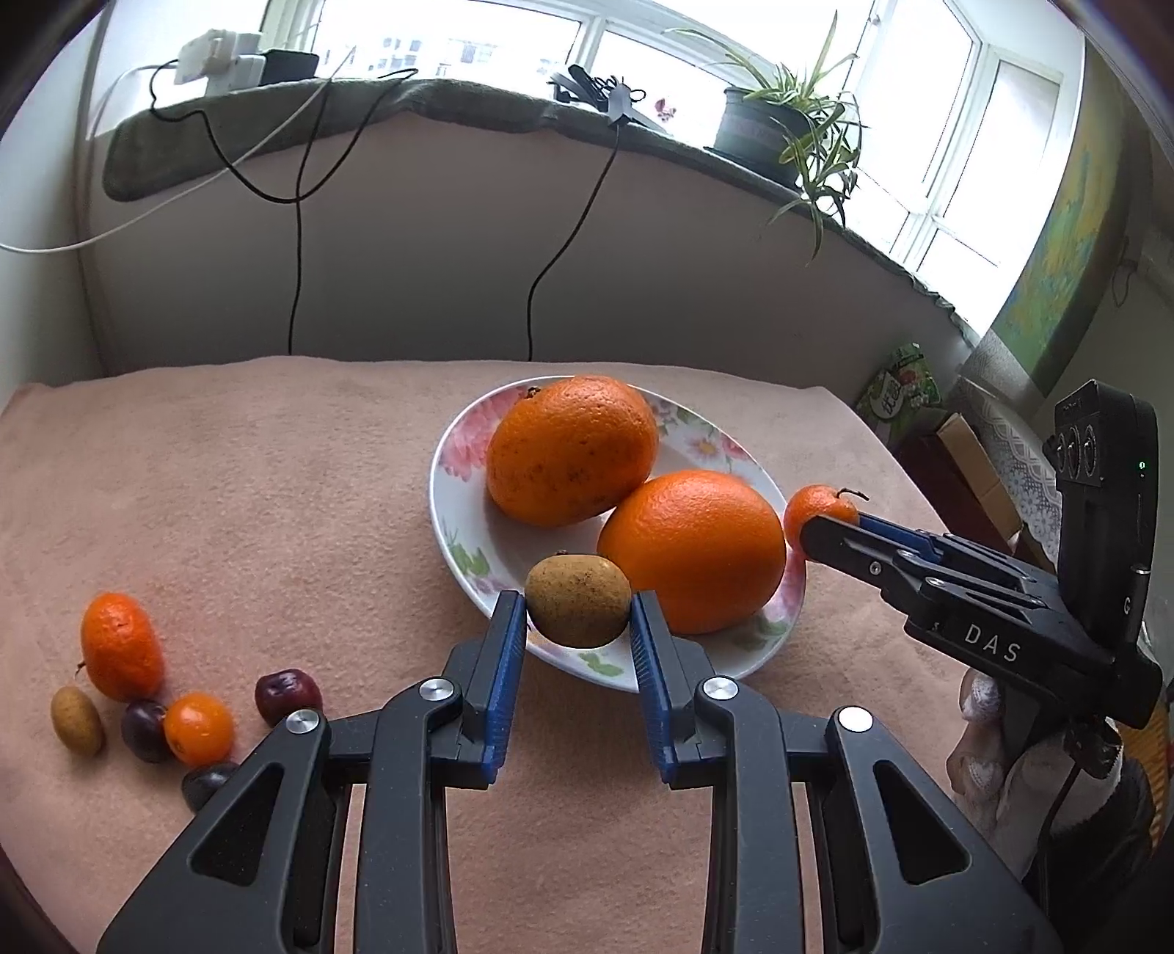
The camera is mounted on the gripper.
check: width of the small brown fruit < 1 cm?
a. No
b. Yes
a. No
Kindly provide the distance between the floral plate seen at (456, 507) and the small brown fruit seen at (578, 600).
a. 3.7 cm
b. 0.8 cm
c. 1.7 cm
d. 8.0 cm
d. 8.0 cm
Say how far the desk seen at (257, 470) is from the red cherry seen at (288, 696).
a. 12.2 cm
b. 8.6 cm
a. 12.2 cm
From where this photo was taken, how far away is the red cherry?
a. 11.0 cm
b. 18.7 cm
a. 11.0 cm
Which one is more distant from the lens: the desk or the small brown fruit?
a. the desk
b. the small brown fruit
a. the desk
